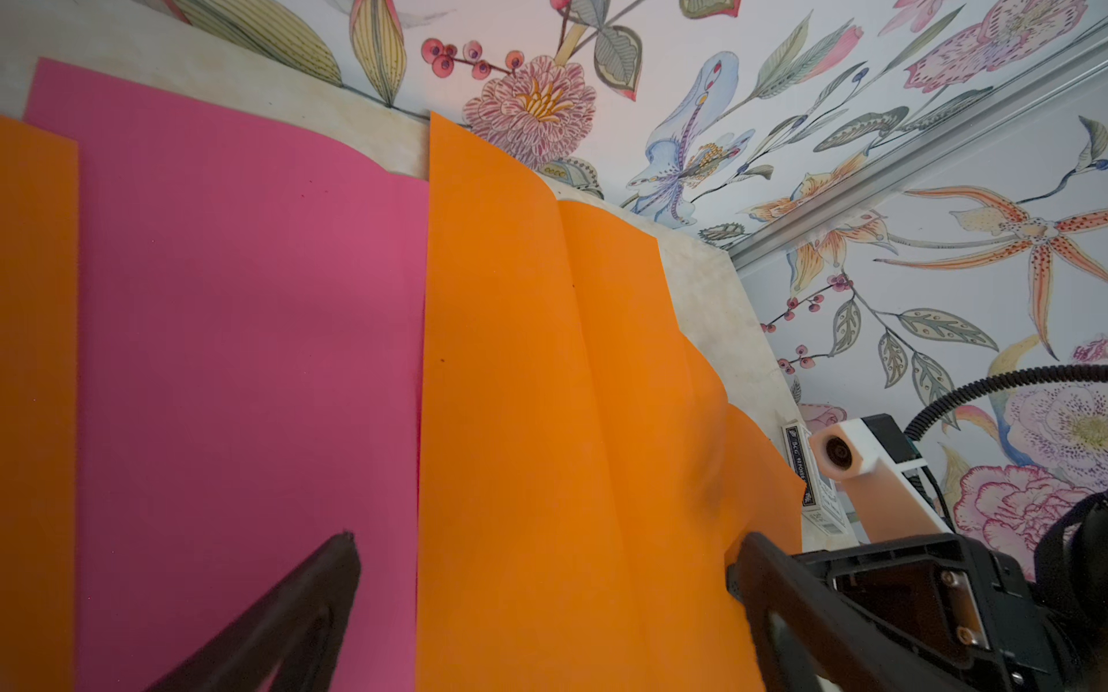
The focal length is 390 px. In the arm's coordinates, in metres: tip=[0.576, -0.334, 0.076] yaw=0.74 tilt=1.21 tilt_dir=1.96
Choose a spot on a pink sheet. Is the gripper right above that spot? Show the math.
Pink sheet: pixel (239, 360)
Going straight down, the gripper lands at: (437, 575)
Gap right in the picture ≈ -0.075 m
Gap up in the picture ≈ 0.048 m
Picture right, in the arm's axes = (cos(yaw), sin(yaw)) = (cos(0.74), sin(0.74)) = (0.738, 0.674)
Picture up, in the arm's axes = (-sin(yaw), cos(yaw)) = (-0.674, 0.738)
Move = gap right * picture right + gap up * picture up = -0.075 * (0.738, 0.674) + 0.048 * (-0.674, 0.738) = (-0.088, -0.015) m
New position = tip + move = (0.576, -0.334) + (-0.088, -0.015) = (0.488, -0.349) m
Distance to move = sqrt((-0.088)^2 + (-0.015)^2) = 0.089 m
Lined up (within 0.02 m)? 0.089 >= 0.02, so no
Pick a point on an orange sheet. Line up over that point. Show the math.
Orange sheet: pixel (540, 390)
Going straight down, the gripper lands at: (437, 575)
Gap right in the picture ≈ 0.041 m
Gap up in the picture ≈ 0.078 m
Picture right, in the arm's axes = (cos(yaw), sin(yaw)) = (cos(0.74), sin(0.74)) = (0.738, 0.674)
Picture up, in the arm's axes = (-sin(yaw), cos(yaw)) = (-0.674, 0.738)
Move = gap right * picture right + gap up * picture up = 0.041 * (0.738, 0.674) + 0.078 * (-0.674, 0.738) = (-0.022, 0.085) m
New position = tip + move = (0.576, -0.334) + (-0.022, 0.085) = (0.554, -0.249) m
Distance to move = sqrt((-0.022)^2 + 0.085^2) = 0.088 m
Lined up already (within 0.02 m)? 0.088 >= 0.02, so no
